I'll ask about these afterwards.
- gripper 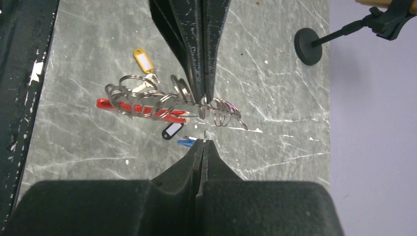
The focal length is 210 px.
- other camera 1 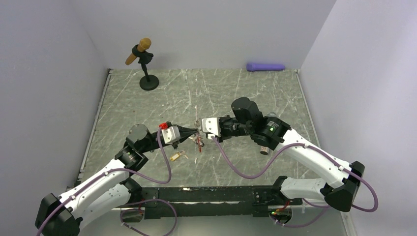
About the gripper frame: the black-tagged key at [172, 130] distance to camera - 15.8 in
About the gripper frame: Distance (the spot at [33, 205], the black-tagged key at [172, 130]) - 14.7 in
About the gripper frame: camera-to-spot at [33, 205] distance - 1.2 in
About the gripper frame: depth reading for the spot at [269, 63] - 21.6 in
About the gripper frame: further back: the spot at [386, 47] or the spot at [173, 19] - The spot at [386, 47]
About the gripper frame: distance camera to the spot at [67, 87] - 12.9 in
